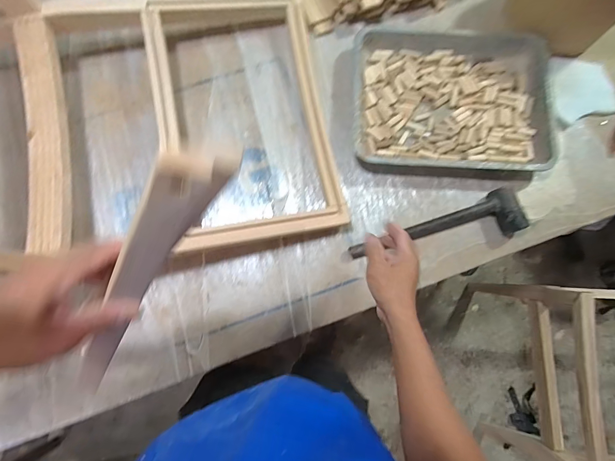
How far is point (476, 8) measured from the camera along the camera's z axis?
2.422 ft

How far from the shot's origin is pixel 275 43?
716 millimetres

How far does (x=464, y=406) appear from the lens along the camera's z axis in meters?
1.297

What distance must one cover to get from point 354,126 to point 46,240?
1.824 ft

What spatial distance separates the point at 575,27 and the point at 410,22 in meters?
0.312

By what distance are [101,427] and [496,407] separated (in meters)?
1.530

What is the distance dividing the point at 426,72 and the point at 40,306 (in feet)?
2.402

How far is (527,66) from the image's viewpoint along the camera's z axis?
0.701m

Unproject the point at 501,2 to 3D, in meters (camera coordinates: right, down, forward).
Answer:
(0.423, -0.497, 0.738)

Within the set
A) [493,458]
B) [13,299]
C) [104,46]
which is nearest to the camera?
[13,299]

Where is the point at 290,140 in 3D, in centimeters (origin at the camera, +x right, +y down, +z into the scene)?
(-3.4, -18.1, 68.2)

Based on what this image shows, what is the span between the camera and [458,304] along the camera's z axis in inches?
54.75

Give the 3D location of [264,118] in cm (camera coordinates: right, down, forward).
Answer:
(-8.8, -22.8, 68.8)

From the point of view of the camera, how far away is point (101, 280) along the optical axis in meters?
0.306

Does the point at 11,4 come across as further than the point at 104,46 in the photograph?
No

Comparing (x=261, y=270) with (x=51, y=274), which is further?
(x=261, y=270)

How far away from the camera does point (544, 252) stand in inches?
57.97

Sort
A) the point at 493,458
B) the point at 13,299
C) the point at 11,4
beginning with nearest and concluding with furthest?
the point at 13,299
the point at 11,4
the point at 493,458

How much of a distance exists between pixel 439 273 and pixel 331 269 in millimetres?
204

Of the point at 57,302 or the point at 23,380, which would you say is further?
the point at 23,380

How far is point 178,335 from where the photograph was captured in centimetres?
61.5

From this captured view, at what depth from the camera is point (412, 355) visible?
1.373ft

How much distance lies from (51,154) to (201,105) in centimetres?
28.0
